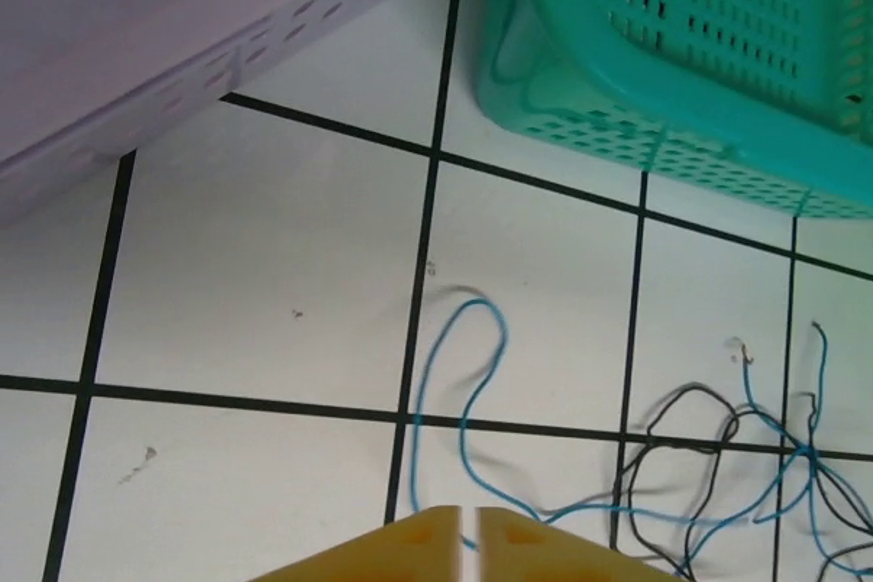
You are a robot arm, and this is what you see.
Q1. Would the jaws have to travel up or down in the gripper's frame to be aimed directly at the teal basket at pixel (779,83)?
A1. up

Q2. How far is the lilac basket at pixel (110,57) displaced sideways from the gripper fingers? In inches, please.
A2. 2.6 in to the left

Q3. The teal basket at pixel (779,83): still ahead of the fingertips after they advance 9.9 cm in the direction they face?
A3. yes

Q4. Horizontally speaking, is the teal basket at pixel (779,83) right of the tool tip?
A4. yes

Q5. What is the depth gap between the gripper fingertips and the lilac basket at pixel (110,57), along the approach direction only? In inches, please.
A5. 1.8 in

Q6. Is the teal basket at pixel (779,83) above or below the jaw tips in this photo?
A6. above

